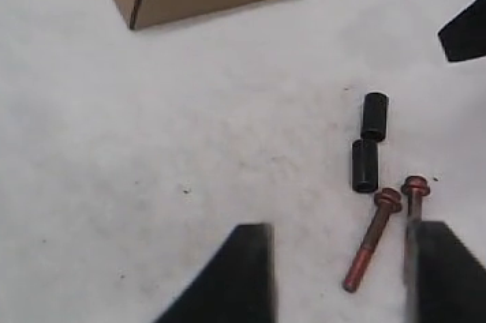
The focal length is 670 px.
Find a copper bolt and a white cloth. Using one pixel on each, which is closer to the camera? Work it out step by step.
Copper bolt: at (387, 198), depth ~ 45.1 cm
White cloth: at (83, 156), depth ~ 39.4 cm
Depths: 39.4 < 45.1
Closer: white cloth
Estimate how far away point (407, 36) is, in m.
0.554
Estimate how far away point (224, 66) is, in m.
0.467
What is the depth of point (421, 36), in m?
0.561
